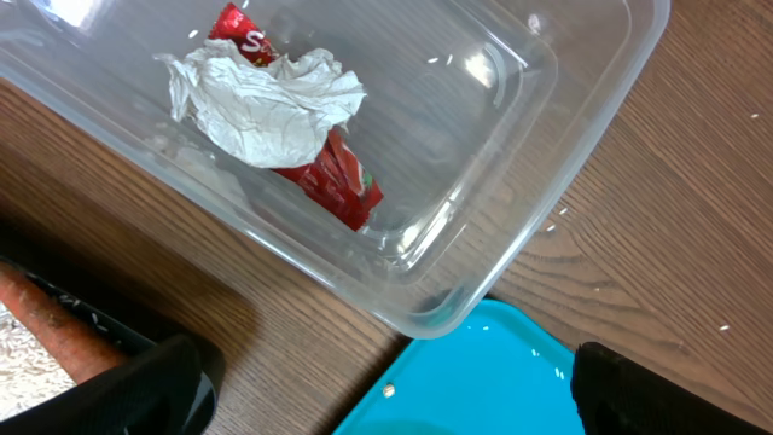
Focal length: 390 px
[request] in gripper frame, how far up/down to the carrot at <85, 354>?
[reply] The gripper's vertical error to the carrot at <85, 354>, expressed in its own frame, is 0.098 meters down.
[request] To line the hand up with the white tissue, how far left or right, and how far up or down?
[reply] That's 0.061 meters to the left and 0.034 meters up.
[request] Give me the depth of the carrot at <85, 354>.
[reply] 0.225 meters.
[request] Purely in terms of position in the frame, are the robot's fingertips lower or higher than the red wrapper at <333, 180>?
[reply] The robot's fingertips are lower in the frame.
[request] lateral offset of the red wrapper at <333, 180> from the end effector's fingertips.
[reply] About 0.031 meters to the left.
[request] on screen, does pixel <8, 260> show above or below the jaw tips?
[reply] In the frame, pixel <8, 260> is above the jaw tips.
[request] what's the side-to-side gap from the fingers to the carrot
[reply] My estimate is 0.176 meters to the left.
